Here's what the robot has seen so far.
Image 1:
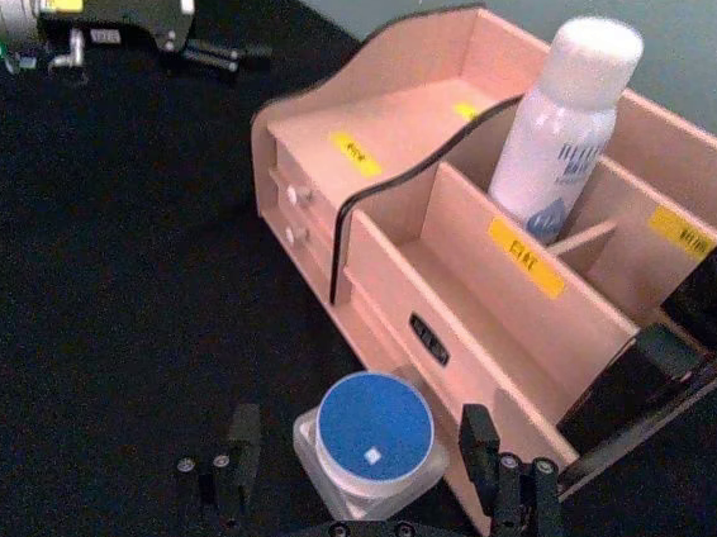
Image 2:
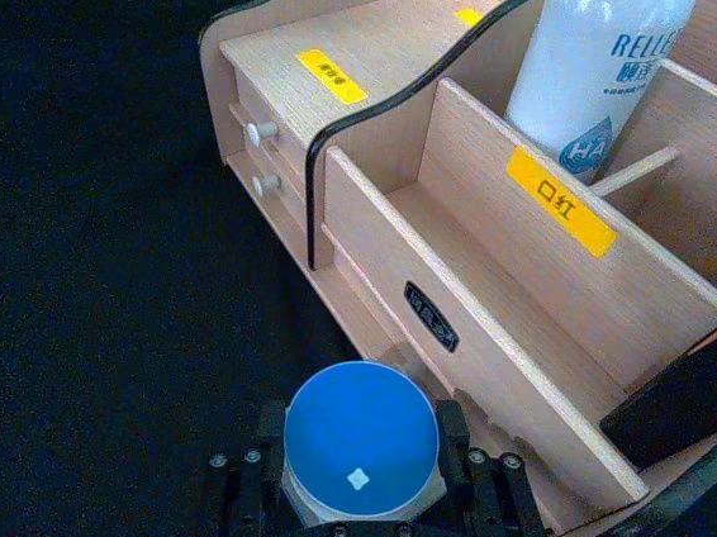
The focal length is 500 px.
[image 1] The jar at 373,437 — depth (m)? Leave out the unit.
0.221

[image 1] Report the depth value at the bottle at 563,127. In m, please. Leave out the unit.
0.221

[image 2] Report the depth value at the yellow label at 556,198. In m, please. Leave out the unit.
0.184

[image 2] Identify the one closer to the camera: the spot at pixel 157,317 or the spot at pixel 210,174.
spot at pixel 157,317

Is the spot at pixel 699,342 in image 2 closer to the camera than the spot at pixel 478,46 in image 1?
yes

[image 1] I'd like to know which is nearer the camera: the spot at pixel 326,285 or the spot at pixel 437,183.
spot at pixel 437,183

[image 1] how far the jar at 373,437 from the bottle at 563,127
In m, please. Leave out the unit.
0.160

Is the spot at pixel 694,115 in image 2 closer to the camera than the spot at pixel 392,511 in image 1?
yes

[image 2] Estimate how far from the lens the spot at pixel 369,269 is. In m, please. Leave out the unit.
0.216

